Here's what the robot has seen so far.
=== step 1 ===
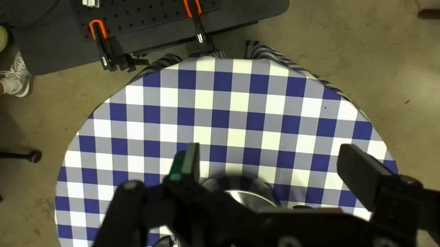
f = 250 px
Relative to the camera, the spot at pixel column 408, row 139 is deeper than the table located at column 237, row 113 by 759 millimetres.
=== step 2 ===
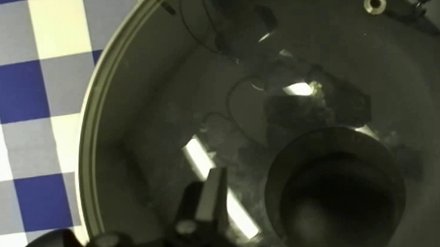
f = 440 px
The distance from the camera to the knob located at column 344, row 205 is 157 millimetres.
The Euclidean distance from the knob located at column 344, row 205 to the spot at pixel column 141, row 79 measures 133 millimetres.
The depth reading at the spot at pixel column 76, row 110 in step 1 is 1401 millimetres.
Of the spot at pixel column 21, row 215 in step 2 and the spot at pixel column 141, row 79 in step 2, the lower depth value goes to the spot at pixel column 141, row 79 in step 2.
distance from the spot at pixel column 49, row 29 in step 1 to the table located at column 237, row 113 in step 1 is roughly 453 millimetres
